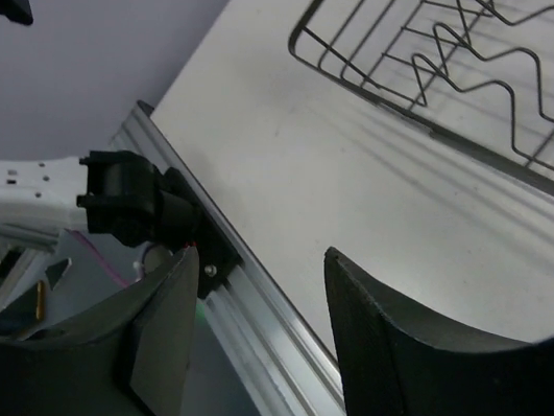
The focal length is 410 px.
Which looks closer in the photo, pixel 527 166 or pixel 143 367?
pixel 143 367

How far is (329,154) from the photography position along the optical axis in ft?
1.43

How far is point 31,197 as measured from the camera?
14.64 inches

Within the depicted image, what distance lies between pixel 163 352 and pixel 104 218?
1.092 ft

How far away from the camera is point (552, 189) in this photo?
30.2cm

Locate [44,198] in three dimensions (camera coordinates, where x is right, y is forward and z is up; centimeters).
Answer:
(-21.8, 37.5, 0.9)

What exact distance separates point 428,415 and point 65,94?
2.270ft

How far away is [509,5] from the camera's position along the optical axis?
0.36 m

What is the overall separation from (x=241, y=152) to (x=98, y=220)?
19.6cm

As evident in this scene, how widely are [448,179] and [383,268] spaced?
94mm

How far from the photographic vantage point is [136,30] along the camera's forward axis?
0.62m

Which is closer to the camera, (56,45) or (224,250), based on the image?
(224,250)

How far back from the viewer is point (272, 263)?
1.436 ft

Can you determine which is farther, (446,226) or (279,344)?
(279,344)

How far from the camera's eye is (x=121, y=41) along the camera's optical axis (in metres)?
0.62

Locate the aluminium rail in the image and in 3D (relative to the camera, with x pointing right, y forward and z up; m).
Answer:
(275, 342), at (-0.001, 0.404, -0.131)

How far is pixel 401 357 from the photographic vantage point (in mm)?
74

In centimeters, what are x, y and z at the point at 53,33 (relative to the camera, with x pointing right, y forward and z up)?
(-31.8, 56.4, 24.7)
